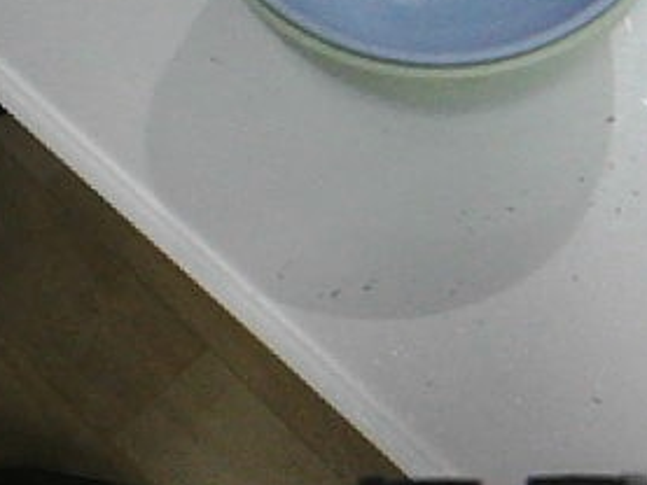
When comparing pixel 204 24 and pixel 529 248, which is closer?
pixel 529 248

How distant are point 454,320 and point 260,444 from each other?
81.9cm

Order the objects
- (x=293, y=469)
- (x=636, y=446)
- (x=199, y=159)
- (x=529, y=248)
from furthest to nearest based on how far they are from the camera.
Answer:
(x=293, y=469) > (x=199, y=159) > (x=529, y=248) > (x=636, y=446)

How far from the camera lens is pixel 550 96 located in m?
0.346

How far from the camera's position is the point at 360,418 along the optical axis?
323 mm

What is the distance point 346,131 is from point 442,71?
0.065 metres

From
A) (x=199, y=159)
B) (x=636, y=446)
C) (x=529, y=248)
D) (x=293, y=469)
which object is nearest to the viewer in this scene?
(x=636, y=446)

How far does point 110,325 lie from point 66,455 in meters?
0.132

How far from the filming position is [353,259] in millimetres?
337

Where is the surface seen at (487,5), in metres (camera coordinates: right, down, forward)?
(0.048, -0.070, 0.339)

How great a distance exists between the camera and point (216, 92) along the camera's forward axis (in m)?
0.360

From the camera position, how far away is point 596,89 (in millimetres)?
345

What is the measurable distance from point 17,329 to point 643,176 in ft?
3.134

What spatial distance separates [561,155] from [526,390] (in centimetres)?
7.3

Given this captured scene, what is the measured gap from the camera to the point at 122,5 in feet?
1.227

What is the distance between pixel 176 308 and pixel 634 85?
874 millimetres

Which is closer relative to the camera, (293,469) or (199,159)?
(199,159)

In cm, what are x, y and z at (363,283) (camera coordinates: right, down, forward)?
(1.1, 1.2, 33.4)

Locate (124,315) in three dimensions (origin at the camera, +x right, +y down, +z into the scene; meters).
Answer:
(-0.195, 0.073, 1.184)

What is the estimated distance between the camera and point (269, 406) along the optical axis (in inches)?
44.55

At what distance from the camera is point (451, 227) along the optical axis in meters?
0.336

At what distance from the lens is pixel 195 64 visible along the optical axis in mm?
364

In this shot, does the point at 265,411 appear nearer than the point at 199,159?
No
